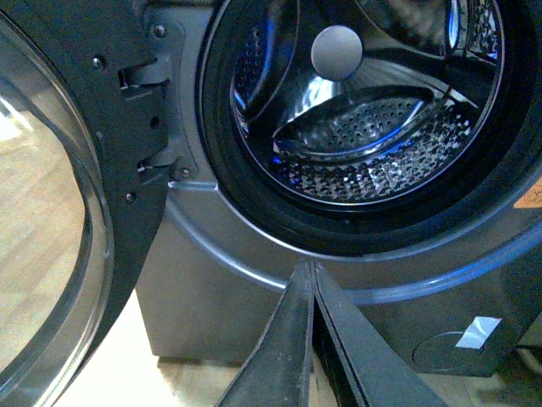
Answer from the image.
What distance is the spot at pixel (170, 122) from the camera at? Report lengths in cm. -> 36.9 cm
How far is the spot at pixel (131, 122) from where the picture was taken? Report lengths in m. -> 0.305 m
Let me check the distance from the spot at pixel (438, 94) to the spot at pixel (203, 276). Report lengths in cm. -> 66.2 cm
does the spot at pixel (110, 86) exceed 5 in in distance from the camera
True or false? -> true
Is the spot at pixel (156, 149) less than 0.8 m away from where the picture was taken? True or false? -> true
